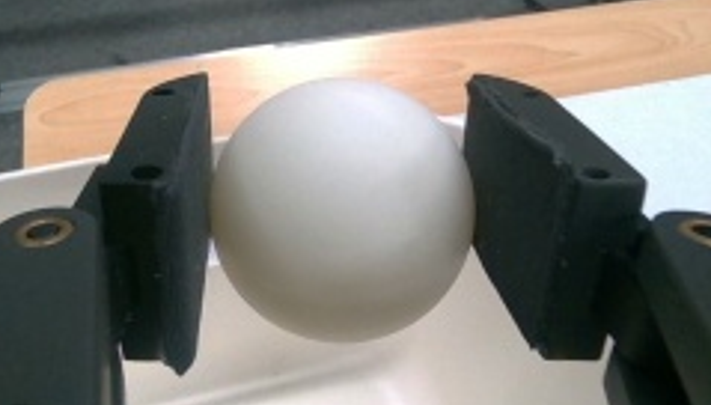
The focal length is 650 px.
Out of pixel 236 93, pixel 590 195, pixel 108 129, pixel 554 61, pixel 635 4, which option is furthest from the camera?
pixel 635 4

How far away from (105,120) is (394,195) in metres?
0.34

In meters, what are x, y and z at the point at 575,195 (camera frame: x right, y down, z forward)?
(0.027, -0.001, 0.084)

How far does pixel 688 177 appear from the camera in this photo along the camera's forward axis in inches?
15.16

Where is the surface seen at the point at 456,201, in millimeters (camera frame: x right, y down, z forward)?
(17, 0, 111)

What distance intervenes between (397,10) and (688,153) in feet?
4.03

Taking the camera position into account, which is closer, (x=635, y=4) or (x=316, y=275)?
(x=316, y=275)

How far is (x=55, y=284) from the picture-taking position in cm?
6.6

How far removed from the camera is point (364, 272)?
102mm

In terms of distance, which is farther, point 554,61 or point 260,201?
point 554,61

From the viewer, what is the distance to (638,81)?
0.47 meters

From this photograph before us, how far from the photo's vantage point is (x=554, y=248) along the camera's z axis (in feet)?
0.29

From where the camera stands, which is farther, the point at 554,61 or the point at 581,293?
the point at 554,61

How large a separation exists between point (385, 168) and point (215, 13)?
1469 millimetres

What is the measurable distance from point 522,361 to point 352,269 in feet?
0.43

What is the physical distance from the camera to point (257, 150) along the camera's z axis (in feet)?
0.34

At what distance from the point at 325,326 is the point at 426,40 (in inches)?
15.39

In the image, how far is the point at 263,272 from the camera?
0.10m

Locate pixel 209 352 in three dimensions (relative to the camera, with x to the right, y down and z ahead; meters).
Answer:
(-0.060, 0.062, 0.262)

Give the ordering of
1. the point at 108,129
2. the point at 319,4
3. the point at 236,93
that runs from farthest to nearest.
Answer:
the point at 319,4
the point at 236,93
the point at 108,129

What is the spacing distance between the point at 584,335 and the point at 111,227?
0.214ft

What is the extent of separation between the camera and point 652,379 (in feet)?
0.26

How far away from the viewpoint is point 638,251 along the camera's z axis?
85 millimetres
